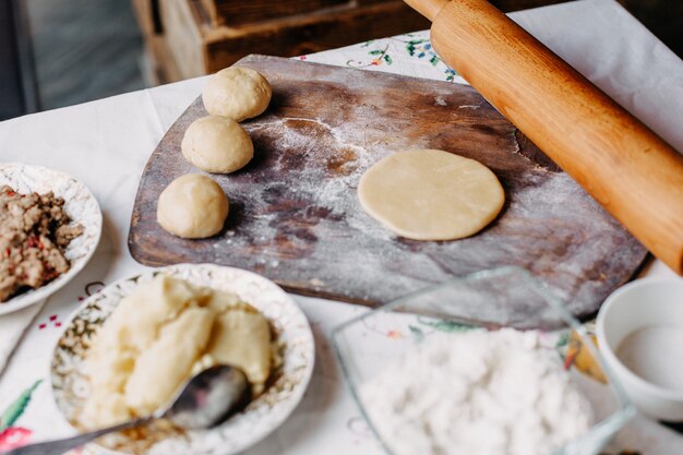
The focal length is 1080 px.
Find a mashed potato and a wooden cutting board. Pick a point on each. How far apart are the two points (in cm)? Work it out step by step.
Mashed potato: at (170, 347), depth ≈ 67.7 cm
Wooden cutting board: at (330, 217), depth ≈ 82.7 cm
Offset across the image ≈ 12.8 cm
Depth offset = 82.7 − 67.7 = 15.0 cm
Distance = √(offset across the image² + depth offset²) = √(12.8² + 15.0²) = 19.7 cm
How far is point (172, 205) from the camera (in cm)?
80.5
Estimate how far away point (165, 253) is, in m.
0.81
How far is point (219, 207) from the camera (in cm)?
80.8
